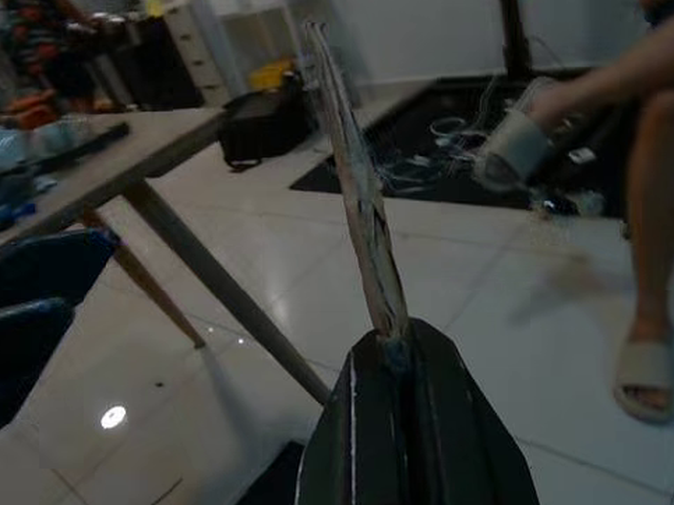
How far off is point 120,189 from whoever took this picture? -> around 0.748 m
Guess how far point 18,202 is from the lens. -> around 0.751 m
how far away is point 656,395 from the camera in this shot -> around 0.948 m
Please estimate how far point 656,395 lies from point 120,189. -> around 0.913 m
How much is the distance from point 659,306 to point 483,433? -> around 1.115 m
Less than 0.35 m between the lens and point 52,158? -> nope
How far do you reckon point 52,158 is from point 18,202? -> around 0.123 m
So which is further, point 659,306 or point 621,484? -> point 659,306
